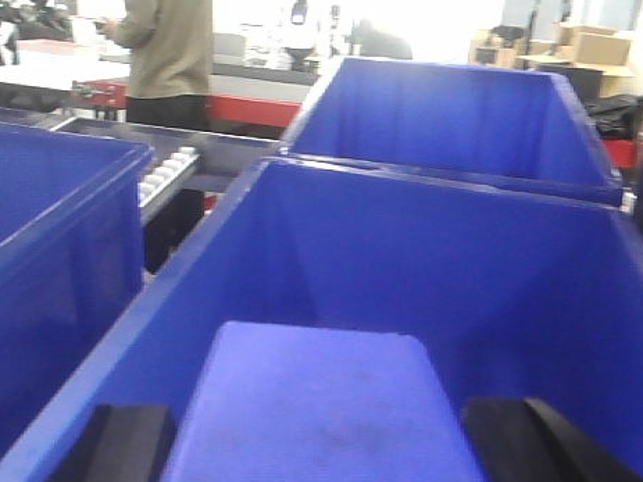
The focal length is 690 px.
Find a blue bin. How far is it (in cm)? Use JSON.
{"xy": [502, 128], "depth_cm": 110.3}
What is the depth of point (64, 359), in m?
0.591
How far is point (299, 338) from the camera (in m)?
0.118
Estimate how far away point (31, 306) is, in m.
0.524
